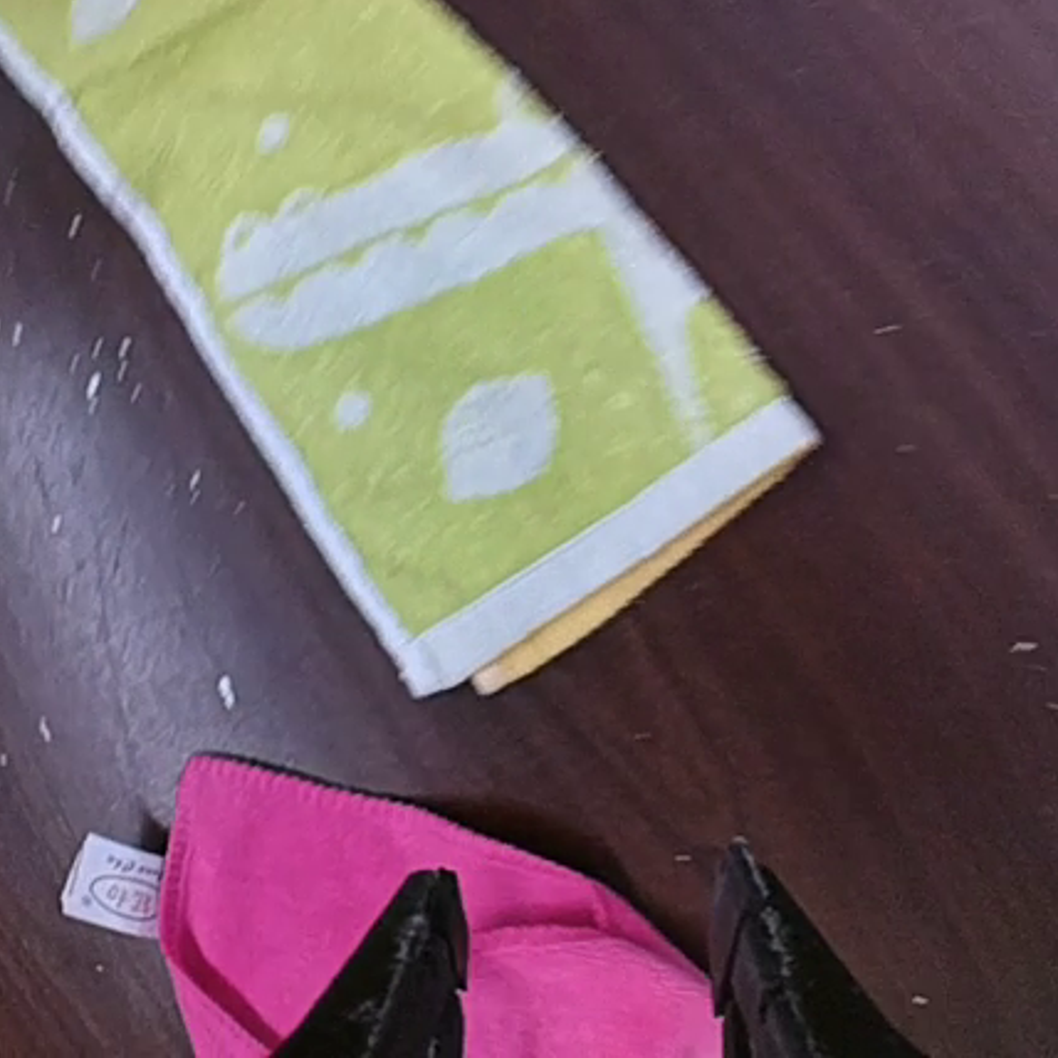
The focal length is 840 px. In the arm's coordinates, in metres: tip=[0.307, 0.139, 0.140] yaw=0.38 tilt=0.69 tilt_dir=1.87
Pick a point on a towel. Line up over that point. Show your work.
Towel: at (503, 404)
Spot straight below the gripper: (561, 790)
Offset right in the image ≈ -0.015 m
Offset up in the image ≈ 0.105 m
Image right, in the arm's axes = (cos(yaw), sin(yaw)) = (cos(0.38), sin(0.38)) = (0.929, 0.371)
Image up, in the arm's axes = (-sin(yaw), cos(yaw)) = (-0.371, 0.929)
Move = offset right × image right + offset up × image up = -0.015 × (0.929, 0.371) + 0.105 × (-0.371, 0.929) = (-0.053, 0.092) m
Target = tip + move = (0.307, 0.139) + (-0.053, 0.092) = (0.254, 0.231) m
Distance to move = √((-0.053)² + 0.092²) = 0.106 m
Lined up before the move (within 0.02 m)? 0.106 ≥ 0.02, so no
